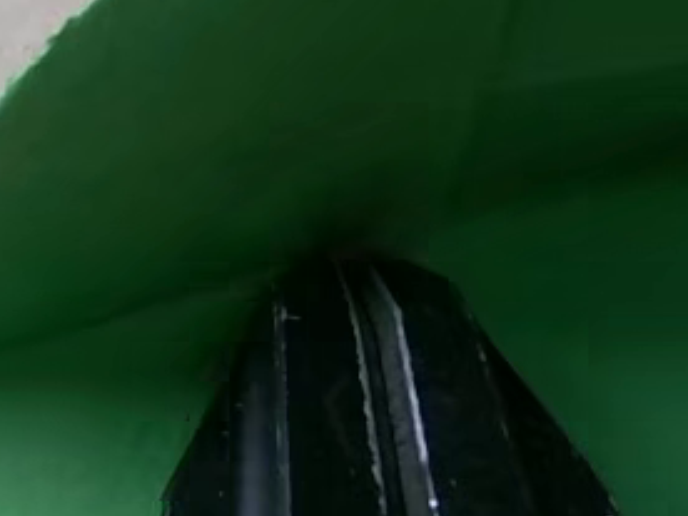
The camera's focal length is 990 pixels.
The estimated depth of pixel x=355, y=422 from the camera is 7 centimeters.
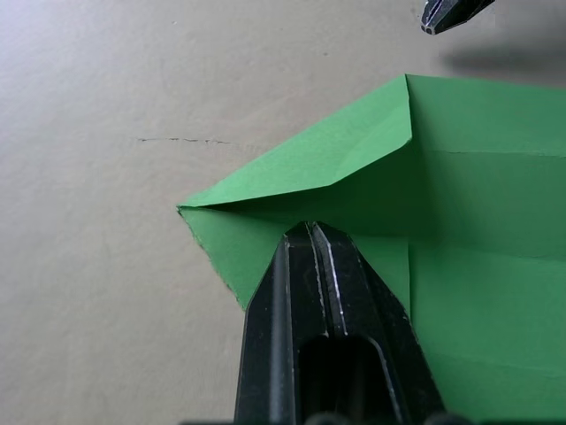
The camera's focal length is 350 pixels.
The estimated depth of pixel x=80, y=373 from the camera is 8 centimeters.
